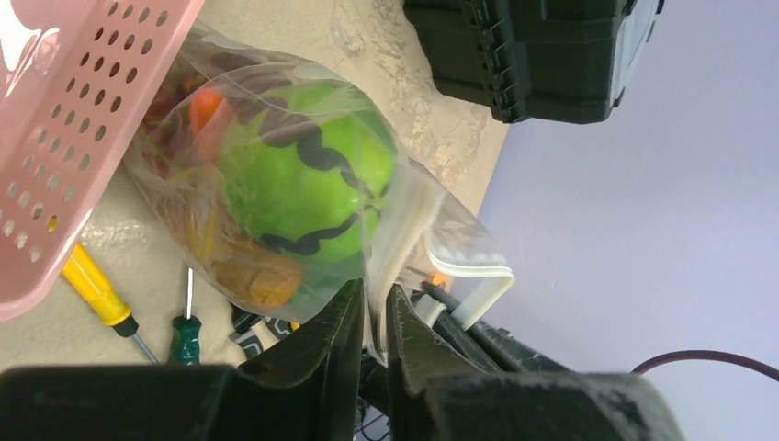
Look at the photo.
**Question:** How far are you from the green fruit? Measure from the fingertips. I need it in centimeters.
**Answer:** 5.7 centimetres

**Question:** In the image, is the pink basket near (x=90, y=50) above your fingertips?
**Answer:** yes

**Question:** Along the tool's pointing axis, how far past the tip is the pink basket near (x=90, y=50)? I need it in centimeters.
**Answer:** 11.7 centimetres

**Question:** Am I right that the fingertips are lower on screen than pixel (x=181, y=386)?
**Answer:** no

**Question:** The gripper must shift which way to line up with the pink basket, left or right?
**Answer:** left

